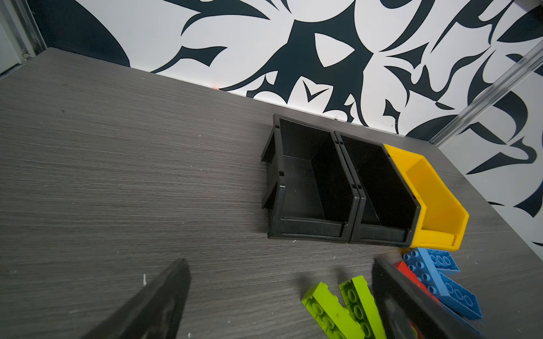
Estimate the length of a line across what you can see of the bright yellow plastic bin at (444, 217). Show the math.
Actual span ≈ 18.7 cm
Opposite edges: (419, 154), (444, 249)
Span in pixels = √((444 − 419)² + (249 − 154)²) = 98 px
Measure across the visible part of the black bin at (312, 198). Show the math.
Actual span ≈ 19.0 cm
Opposite edges: (306, 238), (313, 126)
Span in pixels = √((313 − 306)² + (238 − 126)²) = 112 px
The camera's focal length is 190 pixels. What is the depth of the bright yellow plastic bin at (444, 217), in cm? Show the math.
Depth = focal length × actual span / span in pixels = 190 × 18.7 / 98 = 36.3 cm
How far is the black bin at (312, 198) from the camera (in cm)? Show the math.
Depth = focal length × actual span / span in pixels = 190 × 19.0 / 112 = 32.2 cm
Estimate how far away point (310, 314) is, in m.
0.228
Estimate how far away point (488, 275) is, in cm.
37.9
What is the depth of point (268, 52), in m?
0.469
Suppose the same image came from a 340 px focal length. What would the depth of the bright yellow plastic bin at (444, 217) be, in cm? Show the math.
Depth = focal length × actual span / span in pixels = 340 × 18.7 / 98 = 64.9 cm
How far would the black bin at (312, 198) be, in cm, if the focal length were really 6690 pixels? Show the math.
Depth = focal length × actual span / span in pixels = 6690 × 19.0 / 112 = 1134.9 cm
